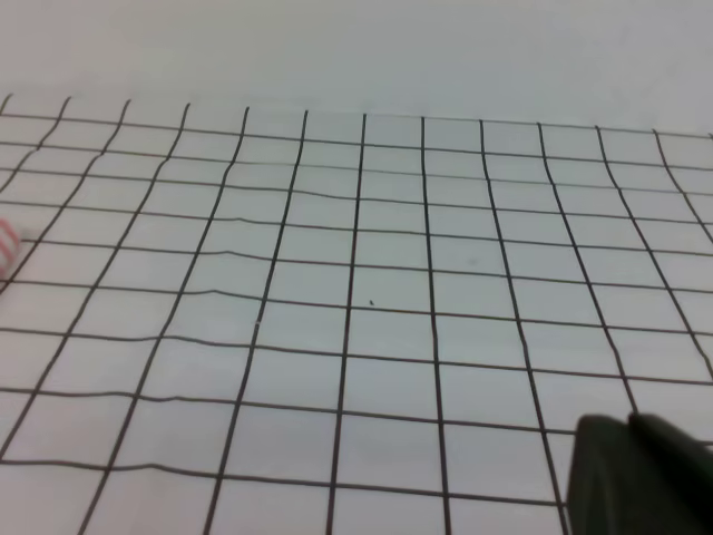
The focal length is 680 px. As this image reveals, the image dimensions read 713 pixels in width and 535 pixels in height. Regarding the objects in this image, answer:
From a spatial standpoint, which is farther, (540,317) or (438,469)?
(540,317)

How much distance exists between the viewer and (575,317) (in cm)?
39.8

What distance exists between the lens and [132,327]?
0.358 m

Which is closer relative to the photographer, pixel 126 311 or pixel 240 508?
pixel 240 508

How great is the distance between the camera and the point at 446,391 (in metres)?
0.342

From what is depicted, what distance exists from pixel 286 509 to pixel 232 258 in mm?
177

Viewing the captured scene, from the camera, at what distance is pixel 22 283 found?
37.9cm

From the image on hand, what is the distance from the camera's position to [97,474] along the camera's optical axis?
288 millimetres

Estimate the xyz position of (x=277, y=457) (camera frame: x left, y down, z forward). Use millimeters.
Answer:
(30, 75, 301)

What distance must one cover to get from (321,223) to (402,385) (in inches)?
5.89

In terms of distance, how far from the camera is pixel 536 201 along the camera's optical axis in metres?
0.498

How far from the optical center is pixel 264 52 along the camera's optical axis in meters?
0.542

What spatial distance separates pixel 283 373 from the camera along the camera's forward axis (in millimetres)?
342

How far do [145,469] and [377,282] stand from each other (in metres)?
0.176

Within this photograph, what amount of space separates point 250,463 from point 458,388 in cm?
11.3

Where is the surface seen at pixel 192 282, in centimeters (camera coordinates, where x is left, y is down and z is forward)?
(8.8, -0.3, 39.1)
